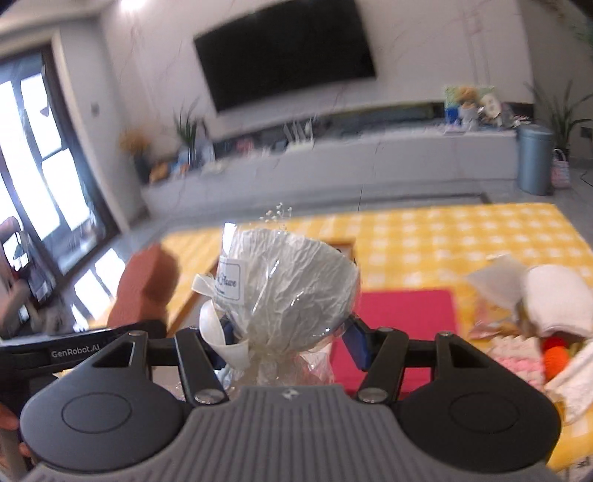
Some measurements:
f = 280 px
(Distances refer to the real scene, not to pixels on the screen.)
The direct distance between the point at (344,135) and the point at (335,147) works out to 0.2 metres.
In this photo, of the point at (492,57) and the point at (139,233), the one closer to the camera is the point at (492,57).
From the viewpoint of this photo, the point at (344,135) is 1.7 metres away.
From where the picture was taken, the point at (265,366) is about 0.1 metres away.
